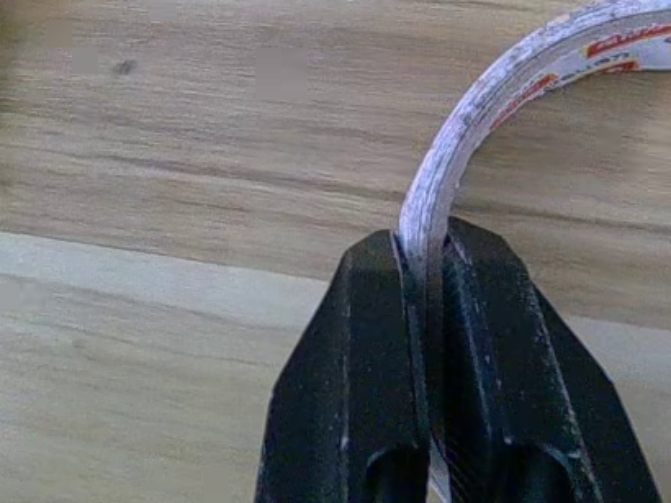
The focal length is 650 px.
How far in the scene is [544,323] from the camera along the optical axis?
0.073 meters

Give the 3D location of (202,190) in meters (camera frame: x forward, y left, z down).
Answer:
(0.119, 0.025, -0.011)

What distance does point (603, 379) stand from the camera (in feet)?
0.225

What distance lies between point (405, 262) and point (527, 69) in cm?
3.4

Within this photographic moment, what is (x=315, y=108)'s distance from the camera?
117 millimetres

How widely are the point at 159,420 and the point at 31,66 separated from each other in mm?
72

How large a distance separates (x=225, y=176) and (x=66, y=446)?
0.058 meters

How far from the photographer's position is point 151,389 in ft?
0.394

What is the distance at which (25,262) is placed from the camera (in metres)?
0.124

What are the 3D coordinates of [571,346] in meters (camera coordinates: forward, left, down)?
(0.071, -0.026, 0.010)

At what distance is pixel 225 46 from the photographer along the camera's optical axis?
119mm

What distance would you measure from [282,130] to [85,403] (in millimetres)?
62

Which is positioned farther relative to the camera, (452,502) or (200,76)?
(200,76)

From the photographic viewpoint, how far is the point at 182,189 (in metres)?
0.120

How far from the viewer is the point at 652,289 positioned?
10.6 cm

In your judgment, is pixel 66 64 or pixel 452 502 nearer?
pixel 452 502

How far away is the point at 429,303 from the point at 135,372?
61 mm

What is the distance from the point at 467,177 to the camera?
0.361ft

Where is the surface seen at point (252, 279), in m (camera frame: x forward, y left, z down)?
(0.118, 0.015, 0.005)

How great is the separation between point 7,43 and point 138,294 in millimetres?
56

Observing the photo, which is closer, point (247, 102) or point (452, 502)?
point (452, 502)
